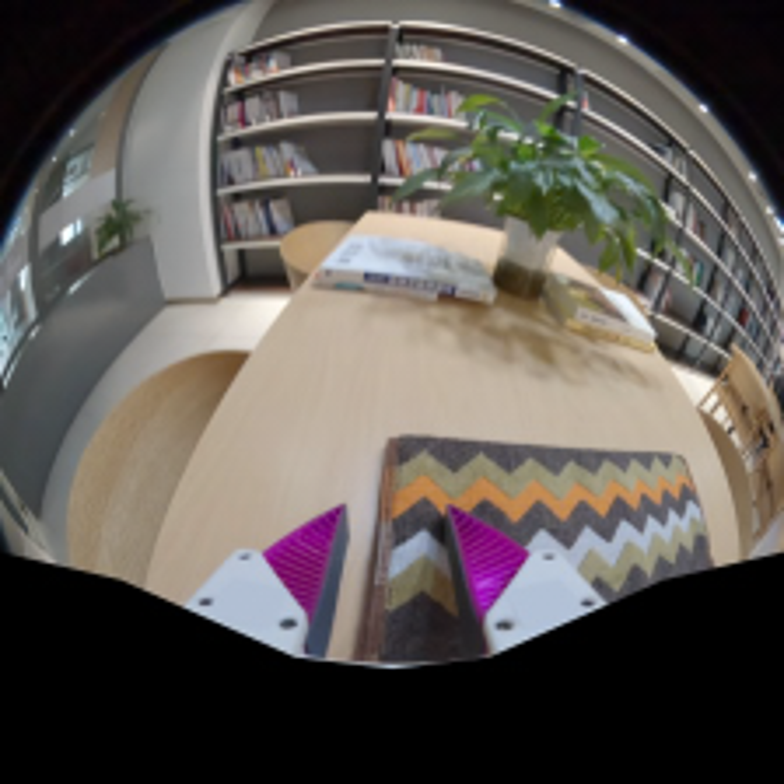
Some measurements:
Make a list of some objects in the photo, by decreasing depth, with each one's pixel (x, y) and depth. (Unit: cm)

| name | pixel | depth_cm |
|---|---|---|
| book | [281, 211] | 168.8 |
| book | [295, 162] | 141.1 |
| wooden chair | [302, 250] | 70.2 |
| book | [362, 260] | 45.6 |
| book | [579, 306] | 41.1 |
| zigzag patterned notebook | [628, 523] | 17.9 |

